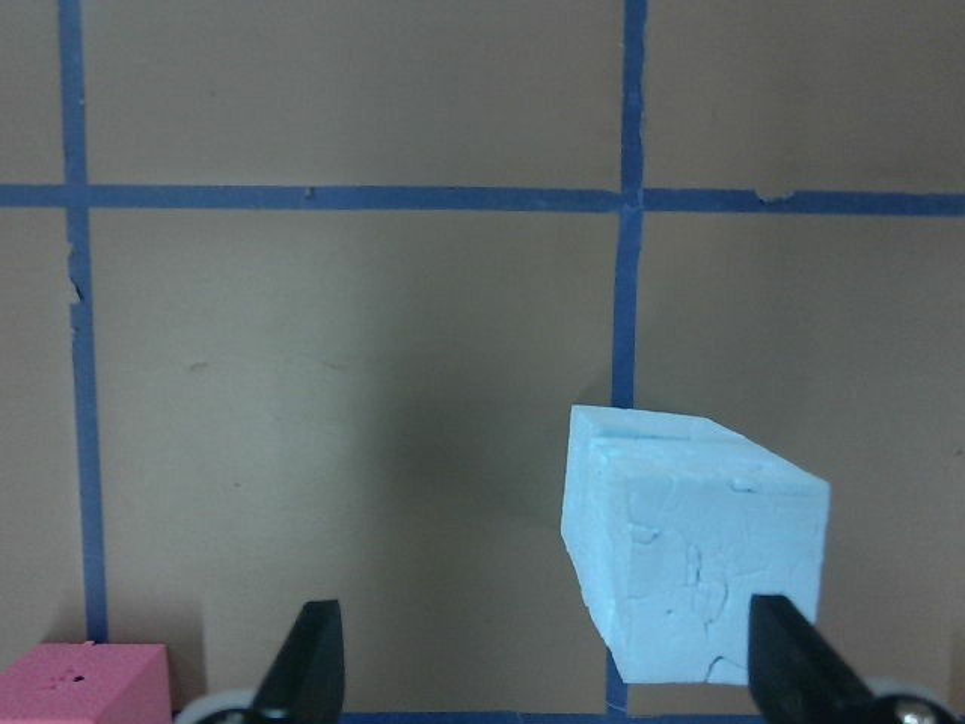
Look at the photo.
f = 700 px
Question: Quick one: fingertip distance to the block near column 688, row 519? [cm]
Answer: It measures 5.9 cm.

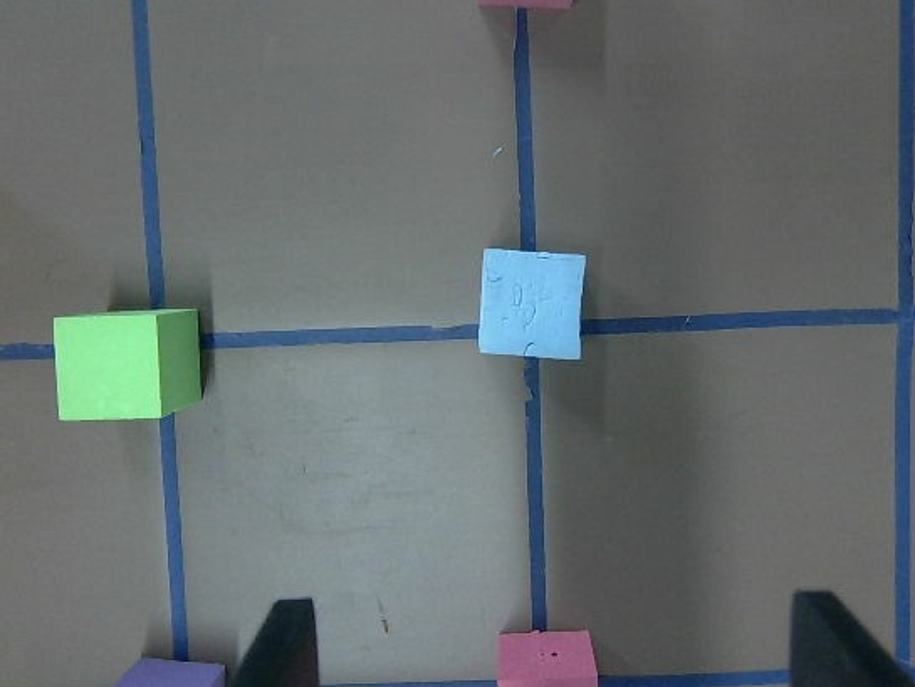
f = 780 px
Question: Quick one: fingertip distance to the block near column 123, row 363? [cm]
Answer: It measures 37.5 cm.

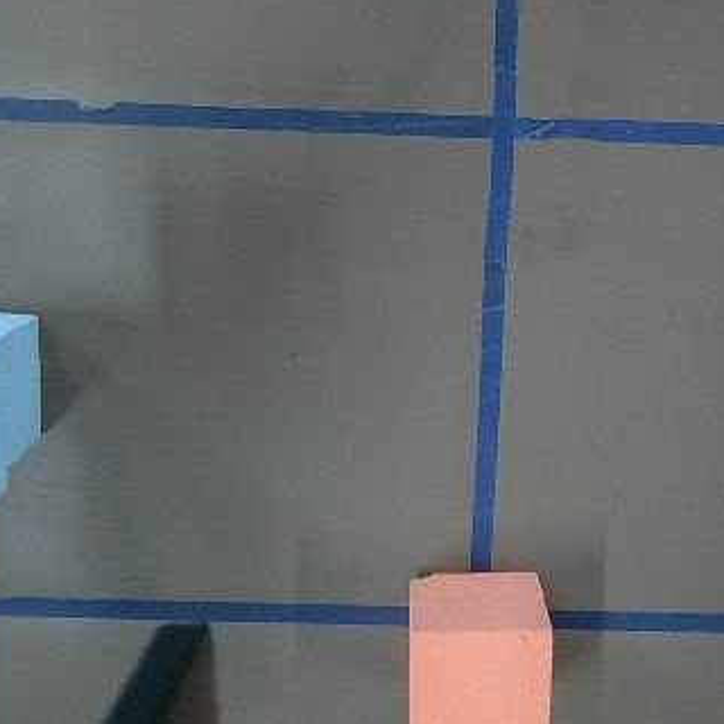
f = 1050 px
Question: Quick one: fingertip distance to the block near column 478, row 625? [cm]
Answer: It measures 31.9 cm.

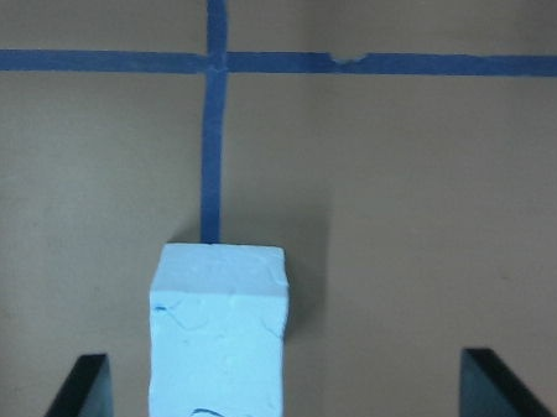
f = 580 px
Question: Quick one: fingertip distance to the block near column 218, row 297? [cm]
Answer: It measures 8.3 cm.

